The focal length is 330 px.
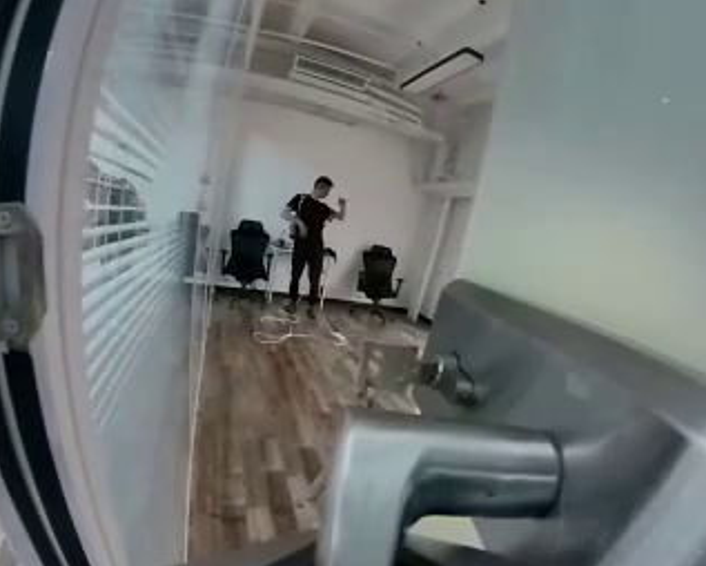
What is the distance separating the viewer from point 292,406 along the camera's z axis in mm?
2013

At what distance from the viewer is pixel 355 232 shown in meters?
5.345

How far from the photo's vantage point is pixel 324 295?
17.294ft

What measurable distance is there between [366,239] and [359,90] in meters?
2.163

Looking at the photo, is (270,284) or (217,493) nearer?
(217,493)

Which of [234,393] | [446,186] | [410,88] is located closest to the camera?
[234,393]

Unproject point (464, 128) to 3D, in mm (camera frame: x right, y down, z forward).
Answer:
(1667, -2401, 4973)

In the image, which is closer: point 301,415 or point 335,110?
point 301,415

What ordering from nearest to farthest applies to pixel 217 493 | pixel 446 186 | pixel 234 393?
pixel 217 493 → pixel 234 393 → pixel 446 186

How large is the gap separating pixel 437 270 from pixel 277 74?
3.603 m

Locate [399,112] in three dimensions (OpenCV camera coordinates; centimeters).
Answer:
(66.5, -248.1, 477.9)

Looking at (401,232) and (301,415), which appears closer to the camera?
(301,415)

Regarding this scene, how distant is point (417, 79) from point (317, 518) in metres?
3.970

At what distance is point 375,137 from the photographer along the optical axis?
5232 mm

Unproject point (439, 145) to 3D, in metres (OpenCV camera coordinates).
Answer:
(1.340, -2.176, 5.204)

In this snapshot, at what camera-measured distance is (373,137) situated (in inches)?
205.51

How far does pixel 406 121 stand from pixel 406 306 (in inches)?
114.95

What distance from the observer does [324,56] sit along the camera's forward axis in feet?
13.909

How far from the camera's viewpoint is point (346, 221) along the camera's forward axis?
526.9 centimetres

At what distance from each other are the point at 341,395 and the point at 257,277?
2660 mm

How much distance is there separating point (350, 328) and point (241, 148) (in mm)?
2958

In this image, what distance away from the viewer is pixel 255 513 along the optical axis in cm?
108.9

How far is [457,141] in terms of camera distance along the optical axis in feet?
16.668
